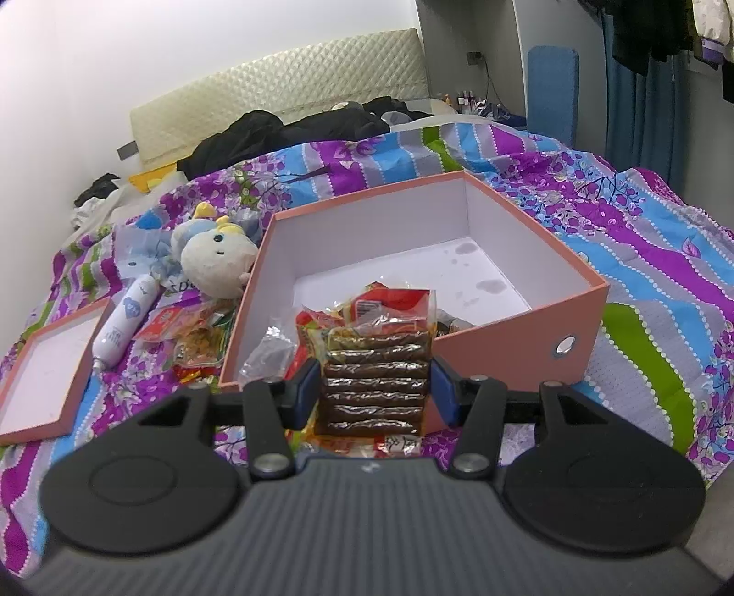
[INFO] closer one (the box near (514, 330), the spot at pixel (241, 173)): The box near (514, 330)
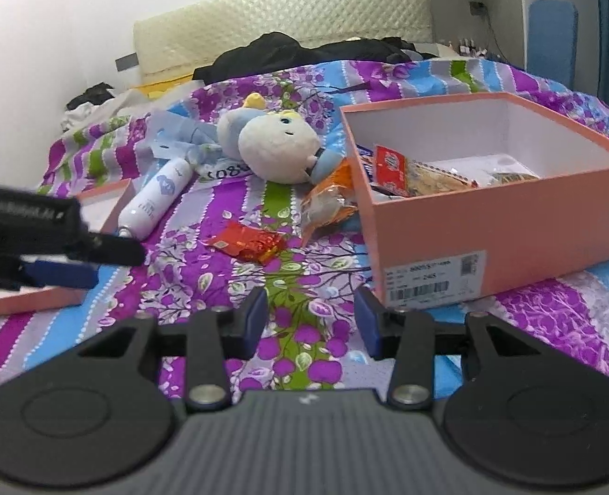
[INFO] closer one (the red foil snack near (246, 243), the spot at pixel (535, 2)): The red foil snack near (246, 243)
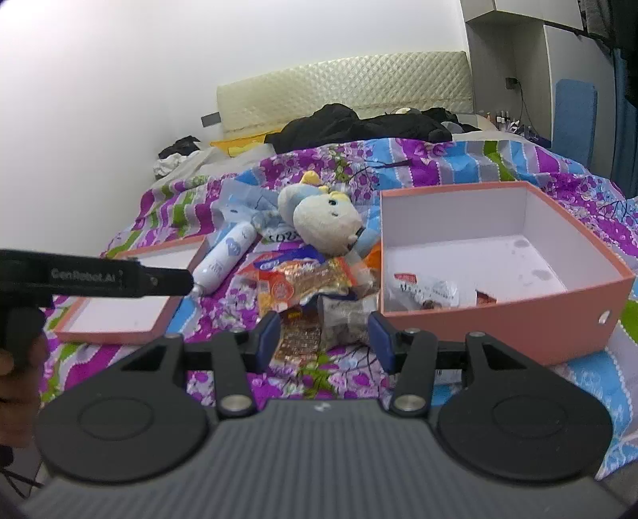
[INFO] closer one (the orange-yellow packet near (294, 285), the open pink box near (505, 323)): The open pink box
